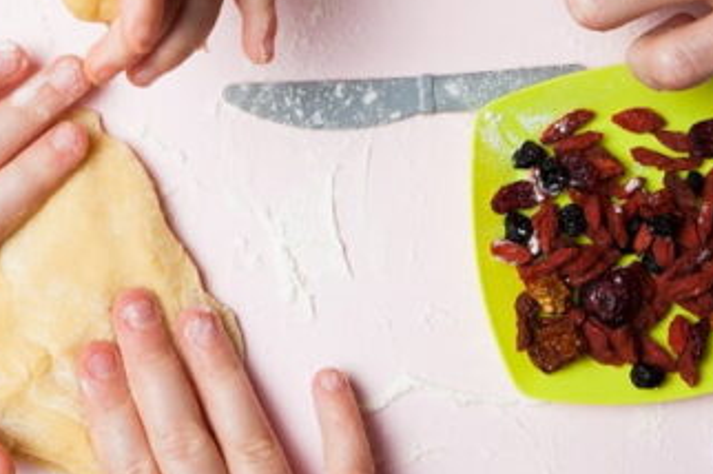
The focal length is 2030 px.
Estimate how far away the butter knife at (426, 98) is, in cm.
52.9
